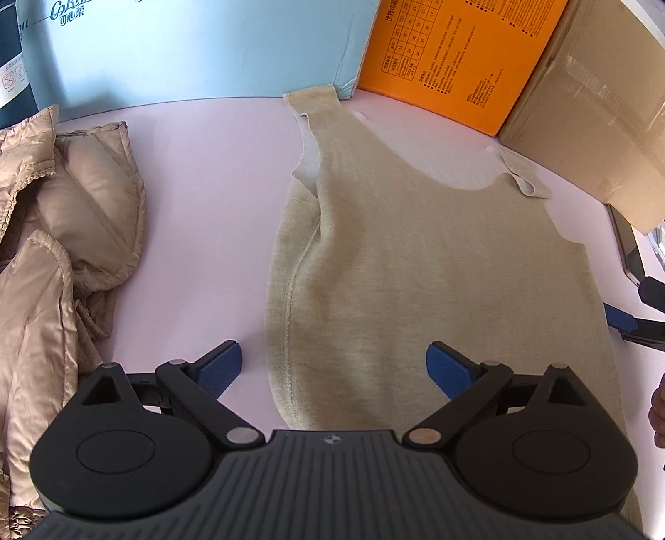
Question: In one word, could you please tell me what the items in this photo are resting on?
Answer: Table

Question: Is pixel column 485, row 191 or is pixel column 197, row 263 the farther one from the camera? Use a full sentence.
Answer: Of pixel column 485, row 191 and pixel column 197, row 263, the camera is farther from pixel column 485, row 191.

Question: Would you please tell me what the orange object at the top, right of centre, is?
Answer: It is an orange box with dark printing on it.

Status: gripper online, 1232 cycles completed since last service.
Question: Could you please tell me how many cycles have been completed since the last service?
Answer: 1232 cycles

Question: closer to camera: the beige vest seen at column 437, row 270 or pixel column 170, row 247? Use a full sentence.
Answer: The beige vest seen at column 437, row 270 and pixel column 170, row 247 differ in depth, and the closer of them is pixel column 170, row 247.

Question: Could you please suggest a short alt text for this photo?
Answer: Gripper above a beige sleeveless garment

